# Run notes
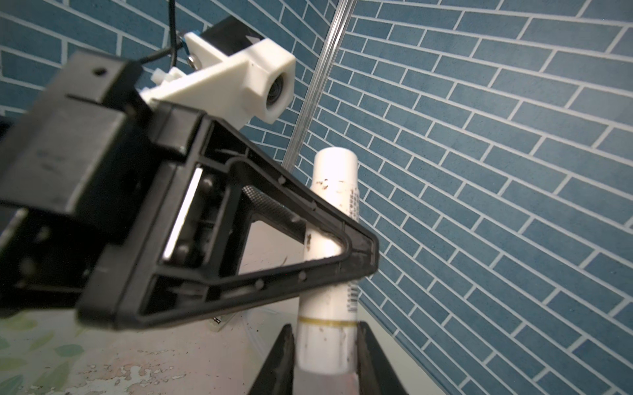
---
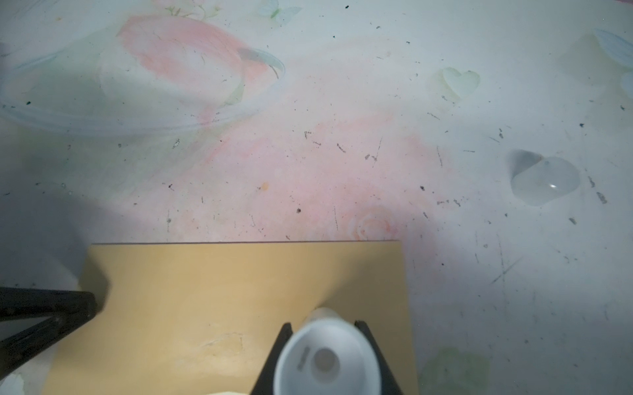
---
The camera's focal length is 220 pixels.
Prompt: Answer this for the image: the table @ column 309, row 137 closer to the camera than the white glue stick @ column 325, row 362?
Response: No.

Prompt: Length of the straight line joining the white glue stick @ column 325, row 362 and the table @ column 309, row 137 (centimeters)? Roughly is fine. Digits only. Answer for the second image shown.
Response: 15

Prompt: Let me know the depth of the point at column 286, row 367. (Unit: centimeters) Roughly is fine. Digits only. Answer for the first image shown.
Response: 7

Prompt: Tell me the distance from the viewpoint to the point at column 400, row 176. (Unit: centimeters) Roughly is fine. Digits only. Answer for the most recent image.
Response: 17

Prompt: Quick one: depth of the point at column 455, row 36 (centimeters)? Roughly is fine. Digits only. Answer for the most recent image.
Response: 22

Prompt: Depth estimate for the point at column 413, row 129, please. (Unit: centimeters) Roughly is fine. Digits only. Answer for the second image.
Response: 19

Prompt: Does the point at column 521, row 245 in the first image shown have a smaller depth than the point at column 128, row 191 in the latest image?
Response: No.

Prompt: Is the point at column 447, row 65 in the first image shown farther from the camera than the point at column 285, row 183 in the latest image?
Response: Yes.

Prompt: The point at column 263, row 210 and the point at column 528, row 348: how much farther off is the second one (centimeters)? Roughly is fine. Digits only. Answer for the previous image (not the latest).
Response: 29

